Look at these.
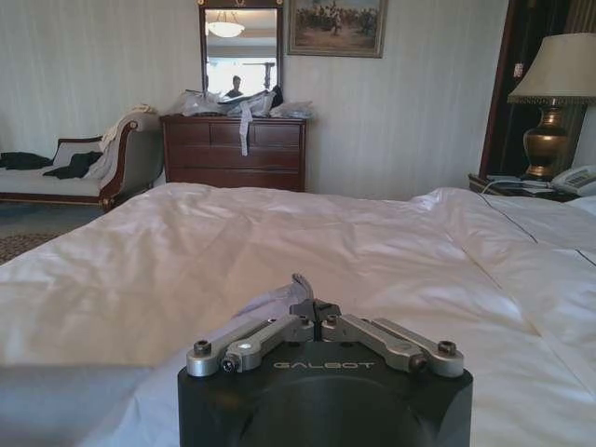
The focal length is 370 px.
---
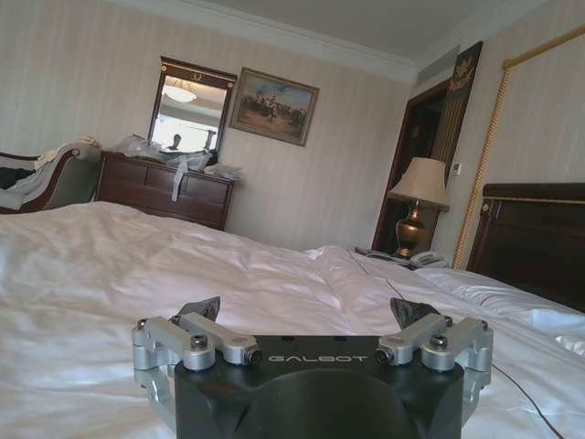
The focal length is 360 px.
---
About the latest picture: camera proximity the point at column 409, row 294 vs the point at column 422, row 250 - The point at column 409, row 294
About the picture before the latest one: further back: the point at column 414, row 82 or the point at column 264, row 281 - The point at column 414, row 82
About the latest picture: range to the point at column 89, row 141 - 9.9 feet
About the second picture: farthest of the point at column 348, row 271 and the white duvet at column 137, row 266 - The point at column 348, row 271
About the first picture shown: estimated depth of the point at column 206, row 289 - 2.2 feet
